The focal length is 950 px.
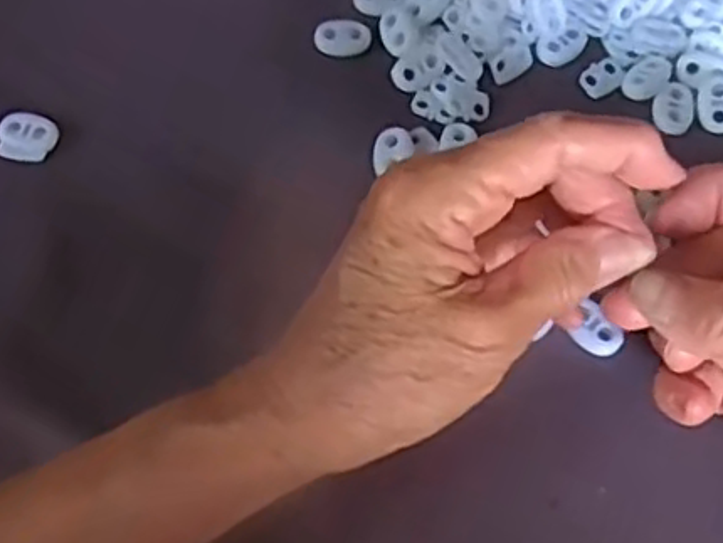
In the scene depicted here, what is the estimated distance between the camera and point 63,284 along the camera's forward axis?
347mm

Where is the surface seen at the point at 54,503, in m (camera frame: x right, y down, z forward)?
(-0.083, 0.063, 0.262)

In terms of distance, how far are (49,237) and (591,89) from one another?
0.216 m

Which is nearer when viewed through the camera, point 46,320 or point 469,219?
point 469,219

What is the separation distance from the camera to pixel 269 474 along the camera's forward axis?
0.861 feet

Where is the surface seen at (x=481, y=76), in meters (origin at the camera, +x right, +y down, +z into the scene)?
(0.048, -0.077, 0.373)

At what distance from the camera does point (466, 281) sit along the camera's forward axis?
0.263 metres

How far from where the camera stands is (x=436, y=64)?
0.373 metres

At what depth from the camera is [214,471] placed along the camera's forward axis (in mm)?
260

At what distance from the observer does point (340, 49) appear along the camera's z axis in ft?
1.244

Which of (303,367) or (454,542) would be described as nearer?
(303,367)

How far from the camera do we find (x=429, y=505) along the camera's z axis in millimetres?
310

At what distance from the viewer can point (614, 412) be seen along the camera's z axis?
0.324 metres

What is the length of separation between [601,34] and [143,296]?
208 mm

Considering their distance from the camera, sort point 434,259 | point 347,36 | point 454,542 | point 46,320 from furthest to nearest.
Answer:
point 347,36
point 46,320
point 454,542
point 434,259

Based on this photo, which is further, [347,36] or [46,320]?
[347,36]

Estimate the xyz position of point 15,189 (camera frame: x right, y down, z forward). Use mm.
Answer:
(-130, -31, 358)

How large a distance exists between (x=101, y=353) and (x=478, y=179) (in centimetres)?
16.4

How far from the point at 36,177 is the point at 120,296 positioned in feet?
0.186

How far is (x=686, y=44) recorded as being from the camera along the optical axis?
14.70 inches

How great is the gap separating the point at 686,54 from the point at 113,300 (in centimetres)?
24.2

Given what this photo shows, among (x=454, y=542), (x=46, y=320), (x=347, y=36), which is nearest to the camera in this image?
(x=454, y=542)

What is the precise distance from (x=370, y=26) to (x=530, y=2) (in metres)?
0.065
